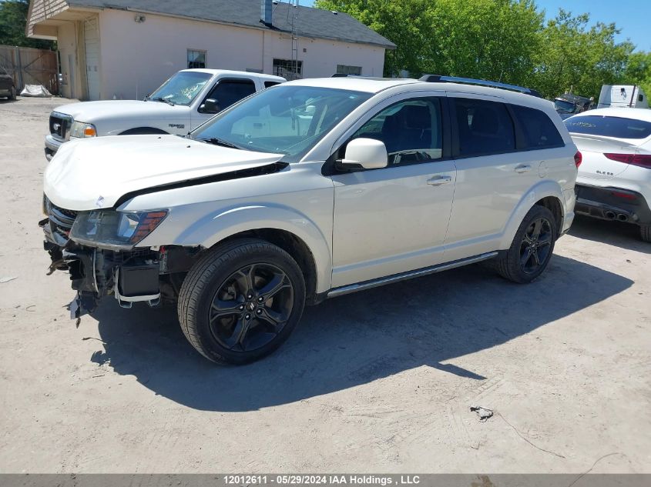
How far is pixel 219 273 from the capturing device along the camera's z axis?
3.40 metres

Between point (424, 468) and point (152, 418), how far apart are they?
153cm

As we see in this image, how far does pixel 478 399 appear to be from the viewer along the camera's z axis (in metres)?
3.56

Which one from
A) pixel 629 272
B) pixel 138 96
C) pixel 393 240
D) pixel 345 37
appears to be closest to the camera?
pixel 393 240

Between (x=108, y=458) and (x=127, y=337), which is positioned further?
(x=127, y=337)

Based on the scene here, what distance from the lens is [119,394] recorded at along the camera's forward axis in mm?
3348

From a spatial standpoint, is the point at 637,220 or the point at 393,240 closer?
the point at 393,240

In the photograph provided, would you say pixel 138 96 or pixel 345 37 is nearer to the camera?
pixel 138 96

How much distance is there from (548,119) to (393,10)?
28061mm

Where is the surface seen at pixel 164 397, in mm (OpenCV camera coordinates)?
(-976, 934, 3357)

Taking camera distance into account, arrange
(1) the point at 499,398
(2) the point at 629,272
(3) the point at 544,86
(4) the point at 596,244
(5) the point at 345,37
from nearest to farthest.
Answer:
(1) the point at 499,398 → (2) the point at 629,272 → (4) the point at 596,244 → (5) the point at 345,37 → (3) the point at 544,86

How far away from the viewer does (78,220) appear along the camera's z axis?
3.44 meters

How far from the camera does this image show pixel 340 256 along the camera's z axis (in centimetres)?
402

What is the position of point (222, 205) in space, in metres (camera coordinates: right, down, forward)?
(-0.63, -0.24, 3.40)

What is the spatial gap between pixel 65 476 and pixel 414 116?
3422 millimetres

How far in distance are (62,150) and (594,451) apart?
434 centimetres

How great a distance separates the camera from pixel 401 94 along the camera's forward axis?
4332 millimetres

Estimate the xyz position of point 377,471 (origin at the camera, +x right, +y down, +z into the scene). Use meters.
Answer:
(0.27, 1.18, 2.85)

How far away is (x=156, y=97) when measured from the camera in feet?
30.1

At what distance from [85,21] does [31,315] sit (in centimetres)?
2046

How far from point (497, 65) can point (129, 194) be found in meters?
33.5

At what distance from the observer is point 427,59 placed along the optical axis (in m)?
32.1

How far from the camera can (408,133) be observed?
441 cm
